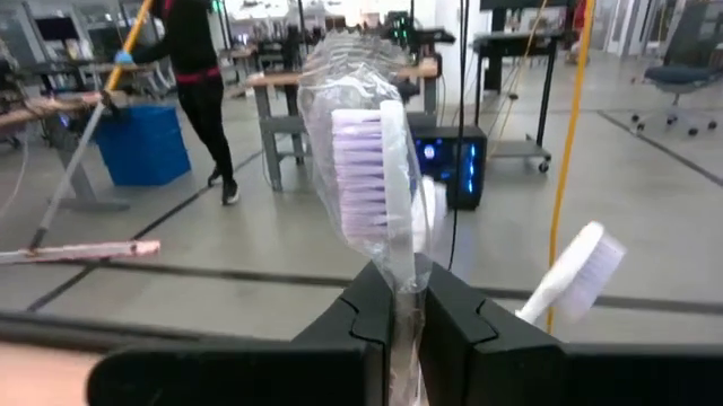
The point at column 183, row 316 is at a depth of 60.7 inches.
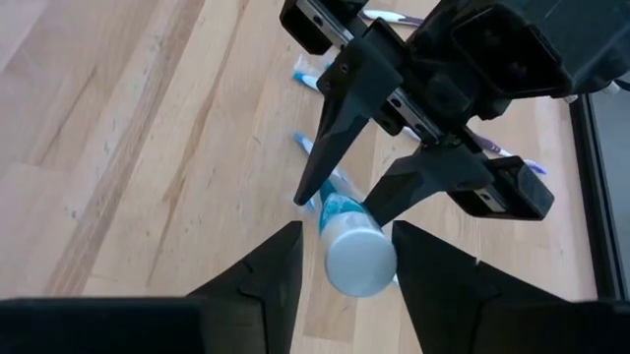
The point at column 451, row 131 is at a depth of 6.7 inches.
